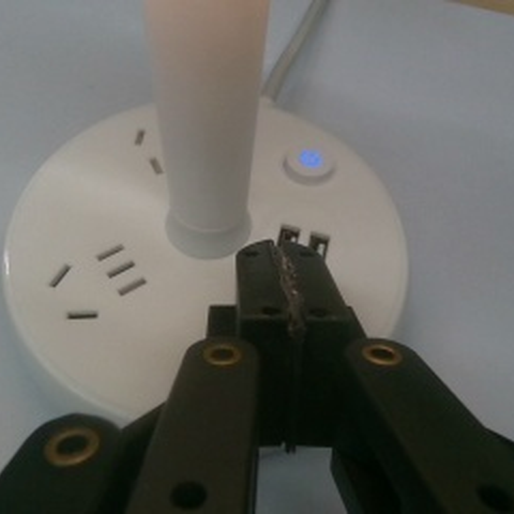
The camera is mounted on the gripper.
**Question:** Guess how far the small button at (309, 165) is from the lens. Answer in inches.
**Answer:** 5.8 in

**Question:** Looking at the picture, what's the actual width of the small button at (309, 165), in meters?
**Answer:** 0.016 m

